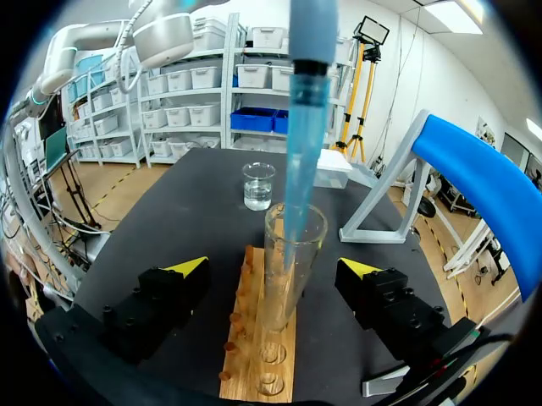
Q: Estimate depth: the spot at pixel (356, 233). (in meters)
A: 0.319 meters or so.
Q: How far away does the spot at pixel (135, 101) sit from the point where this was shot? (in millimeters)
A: I'd estimate 1617 millimeters.
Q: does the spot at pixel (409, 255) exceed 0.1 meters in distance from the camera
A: Yes.
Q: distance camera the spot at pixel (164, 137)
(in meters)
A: It's roughly 2.082 meters from the lens.
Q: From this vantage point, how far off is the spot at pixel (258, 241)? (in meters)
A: Roughly 0.307 meters.
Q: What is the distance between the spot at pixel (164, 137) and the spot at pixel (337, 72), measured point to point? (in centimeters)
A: Approximately 240.0 centimeters.
